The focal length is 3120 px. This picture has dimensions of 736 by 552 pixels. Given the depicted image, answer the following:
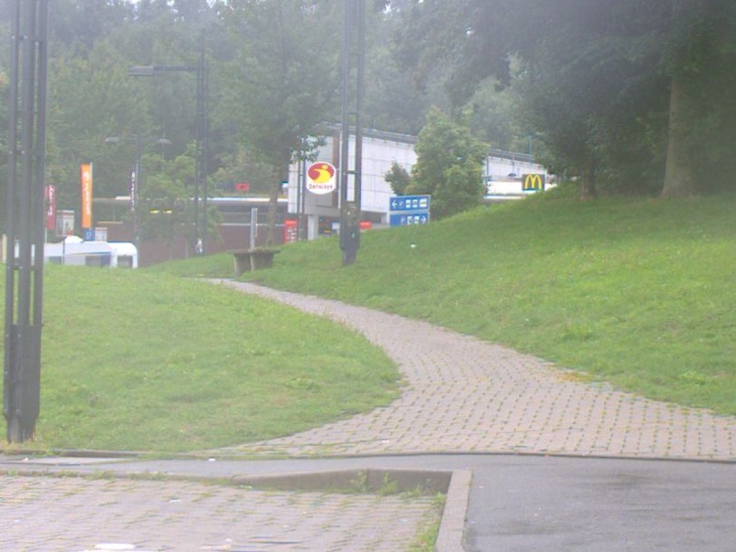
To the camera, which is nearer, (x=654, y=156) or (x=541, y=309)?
(x=541, y=309)

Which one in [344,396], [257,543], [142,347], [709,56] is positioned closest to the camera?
[257,543]

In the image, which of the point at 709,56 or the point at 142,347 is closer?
the point at 142,347

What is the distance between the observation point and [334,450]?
72.3 feet

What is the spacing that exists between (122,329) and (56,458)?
17.5ft

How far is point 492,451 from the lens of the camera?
68.3 feet

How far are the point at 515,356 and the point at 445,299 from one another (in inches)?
337

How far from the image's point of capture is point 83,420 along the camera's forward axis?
24283mm

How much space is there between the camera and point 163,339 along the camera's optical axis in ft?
89.0

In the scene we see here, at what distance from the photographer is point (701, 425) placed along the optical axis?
22511 mm

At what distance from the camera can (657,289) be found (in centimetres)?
3279

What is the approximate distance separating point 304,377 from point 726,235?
616 inches

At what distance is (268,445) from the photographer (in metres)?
22.6

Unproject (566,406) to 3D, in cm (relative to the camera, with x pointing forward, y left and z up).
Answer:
(2418, -153, -100)

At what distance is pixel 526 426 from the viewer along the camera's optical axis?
2290 centimetres

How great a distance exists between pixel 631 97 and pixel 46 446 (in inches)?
1138

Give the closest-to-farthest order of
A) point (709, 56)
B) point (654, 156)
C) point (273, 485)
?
point (273, 485)
point (709, 56)
point (654, 156)

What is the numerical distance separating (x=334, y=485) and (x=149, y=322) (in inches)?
342

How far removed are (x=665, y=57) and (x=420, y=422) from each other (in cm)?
2194

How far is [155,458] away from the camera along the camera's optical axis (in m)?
22.1

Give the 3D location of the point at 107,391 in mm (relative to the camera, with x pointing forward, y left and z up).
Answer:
(25388, 2127, -931)

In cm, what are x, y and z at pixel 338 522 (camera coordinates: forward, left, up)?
(1762, 17, -138)

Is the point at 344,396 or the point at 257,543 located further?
the point at 344,396
